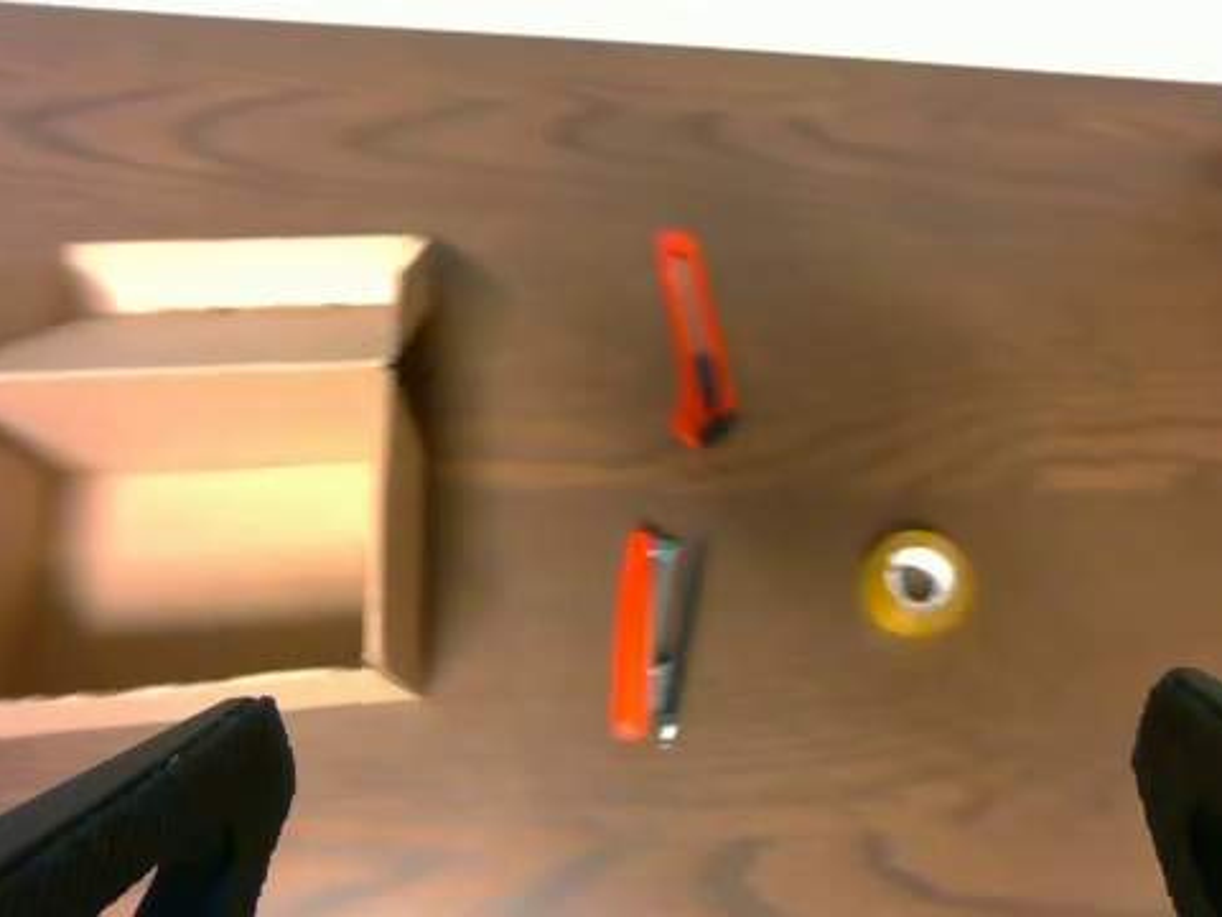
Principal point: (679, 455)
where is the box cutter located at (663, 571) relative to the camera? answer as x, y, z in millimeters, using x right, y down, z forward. -9, 63, 449
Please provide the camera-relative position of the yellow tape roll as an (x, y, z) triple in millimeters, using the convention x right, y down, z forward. 133, 64, 463
